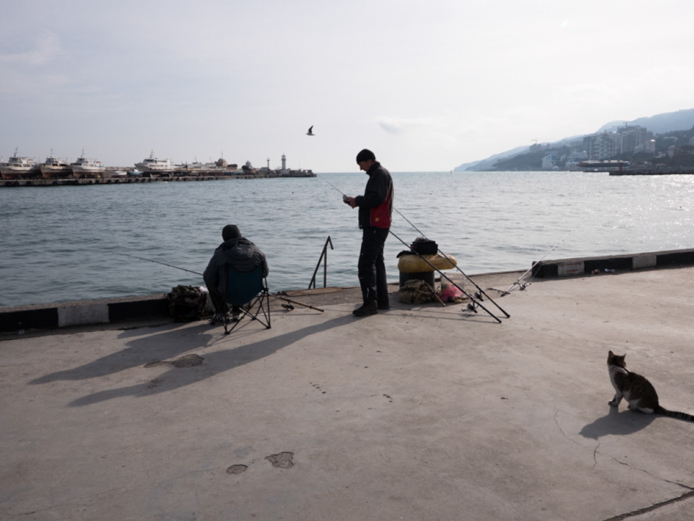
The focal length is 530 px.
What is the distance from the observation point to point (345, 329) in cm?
554

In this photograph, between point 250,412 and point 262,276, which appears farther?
point 262,276

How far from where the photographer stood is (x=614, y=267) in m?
8.77

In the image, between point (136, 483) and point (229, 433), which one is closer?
point (136, 483)

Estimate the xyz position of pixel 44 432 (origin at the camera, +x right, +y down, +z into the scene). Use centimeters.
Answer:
(-189, 107, 331)

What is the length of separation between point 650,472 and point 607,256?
6619 millimetres

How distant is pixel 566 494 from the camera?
8.56 feet

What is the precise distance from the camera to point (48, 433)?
3.28 meters

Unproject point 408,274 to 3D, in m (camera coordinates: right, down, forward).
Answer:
(0.81, 0.18, 7.01)

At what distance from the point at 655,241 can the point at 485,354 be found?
2148cm

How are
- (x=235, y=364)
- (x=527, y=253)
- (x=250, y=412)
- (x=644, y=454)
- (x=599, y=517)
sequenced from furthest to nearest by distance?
(x=527, y=253)
(x=235, y=364)
(x=250, y=412)
(x=644, y=454)
(x=599, y=517)

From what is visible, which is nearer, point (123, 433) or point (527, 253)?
point (123, 433)

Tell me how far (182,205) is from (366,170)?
4388 centimetres

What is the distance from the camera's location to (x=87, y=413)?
11.7 feet

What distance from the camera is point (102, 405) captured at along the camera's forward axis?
3.70m

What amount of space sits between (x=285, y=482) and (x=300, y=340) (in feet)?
8.20

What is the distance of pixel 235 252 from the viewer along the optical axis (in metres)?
5.36

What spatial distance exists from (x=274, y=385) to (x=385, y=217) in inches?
106

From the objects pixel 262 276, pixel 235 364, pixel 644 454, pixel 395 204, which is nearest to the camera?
pixel 644 454

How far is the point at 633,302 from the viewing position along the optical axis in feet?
21.4

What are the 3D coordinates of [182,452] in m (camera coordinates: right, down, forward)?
(-0.94, 1.10, 3.03)

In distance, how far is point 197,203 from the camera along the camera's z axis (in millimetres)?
50767

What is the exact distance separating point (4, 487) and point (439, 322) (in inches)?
163
